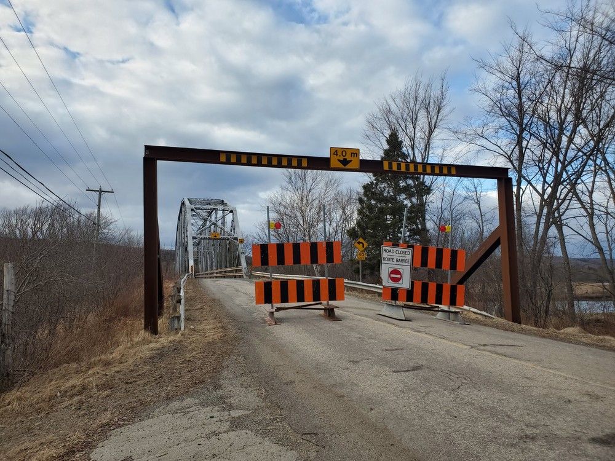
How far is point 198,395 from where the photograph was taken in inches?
194

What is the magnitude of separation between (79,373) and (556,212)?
18579mm

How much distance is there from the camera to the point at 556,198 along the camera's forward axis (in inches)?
695

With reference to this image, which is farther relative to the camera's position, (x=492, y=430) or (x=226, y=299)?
(x=226, y=299)

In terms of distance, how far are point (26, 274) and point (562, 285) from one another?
20294mm

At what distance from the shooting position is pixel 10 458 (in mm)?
3676

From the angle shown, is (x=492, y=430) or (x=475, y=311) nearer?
(x=492, y=430)

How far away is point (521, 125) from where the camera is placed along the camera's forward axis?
17.7 m

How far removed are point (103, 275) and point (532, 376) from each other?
16.7 m

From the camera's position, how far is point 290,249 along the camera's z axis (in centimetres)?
1033

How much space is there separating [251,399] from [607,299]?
19.9m

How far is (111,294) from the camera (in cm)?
1641

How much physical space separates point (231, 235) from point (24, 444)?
51859mm

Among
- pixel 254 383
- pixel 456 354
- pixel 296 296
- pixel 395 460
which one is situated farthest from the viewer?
pixel 296 296

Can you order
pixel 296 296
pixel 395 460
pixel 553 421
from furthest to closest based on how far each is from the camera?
pixel 296 296 > pixel 553 421 > pixel 395 460

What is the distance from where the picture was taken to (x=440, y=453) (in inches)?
127

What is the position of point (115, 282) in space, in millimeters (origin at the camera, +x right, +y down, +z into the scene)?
(-8673, 2353, 18750)

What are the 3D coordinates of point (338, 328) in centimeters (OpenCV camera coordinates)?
(67, 211, 892)

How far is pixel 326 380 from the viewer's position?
5.24 m

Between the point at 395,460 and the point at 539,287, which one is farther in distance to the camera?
the point at 539,287

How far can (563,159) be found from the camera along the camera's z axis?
1697cm

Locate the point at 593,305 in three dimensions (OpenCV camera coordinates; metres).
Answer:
(13.73, 3.58, 19.86)

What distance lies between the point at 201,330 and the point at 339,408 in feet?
18.7
